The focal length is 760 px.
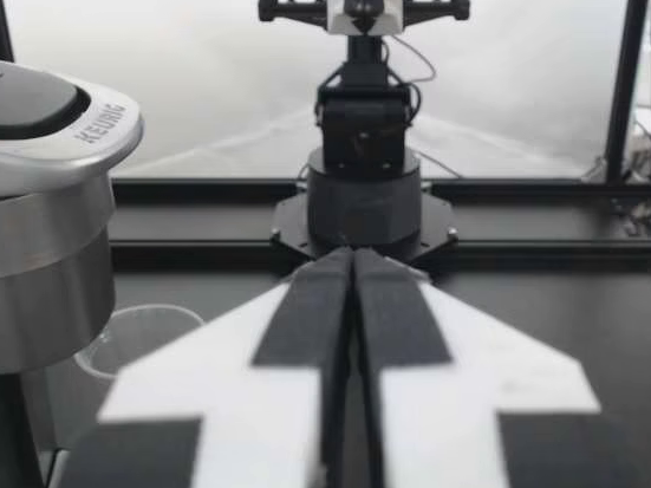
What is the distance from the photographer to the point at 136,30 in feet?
2.858

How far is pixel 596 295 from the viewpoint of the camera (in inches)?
27.54

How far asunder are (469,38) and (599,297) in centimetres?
35.6

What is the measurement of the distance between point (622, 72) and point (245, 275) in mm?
485

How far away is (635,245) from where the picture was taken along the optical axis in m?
0.746

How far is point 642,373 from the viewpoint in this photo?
0.599 meters

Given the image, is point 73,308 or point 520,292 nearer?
point 73,308

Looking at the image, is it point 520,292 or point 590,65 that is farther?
point 590,65

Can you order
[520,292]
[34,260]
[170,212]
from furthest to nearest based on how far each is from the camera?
[170,212] > [520,292] > [34,260]

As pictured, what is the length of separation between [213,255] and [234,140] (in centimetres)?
20.8

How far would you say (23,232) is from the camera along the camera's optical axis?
0.974ft

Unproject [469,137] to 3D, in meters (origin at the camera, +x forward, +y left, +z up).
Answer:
(0.936, -0.180, 0.134)

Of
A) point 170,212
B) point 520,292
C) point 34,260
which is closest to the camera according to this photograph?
point 34,260

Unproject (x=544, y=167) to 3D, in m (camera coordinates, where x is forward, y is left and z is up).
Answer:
(0.938, -0.276, 0.097)

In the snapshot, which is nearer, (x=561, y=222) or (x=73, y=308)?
(x=73, y=308)

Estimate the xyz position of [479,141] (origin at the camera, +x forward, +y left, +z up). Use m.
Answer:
(0.936, -0.192, 0.129)

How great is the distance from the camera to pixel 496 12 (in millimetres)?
860

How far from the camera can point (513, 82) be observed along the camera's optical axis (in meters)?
0.898

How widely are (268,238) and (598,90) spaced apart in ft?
1.432

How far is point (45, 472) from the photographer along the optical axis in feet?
1.582

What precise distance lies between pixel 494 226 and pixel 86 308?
21.84 inches

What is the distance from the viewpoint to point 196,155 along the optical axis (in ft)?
3.087

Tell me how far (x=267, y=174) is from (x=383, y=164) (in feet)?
0.889
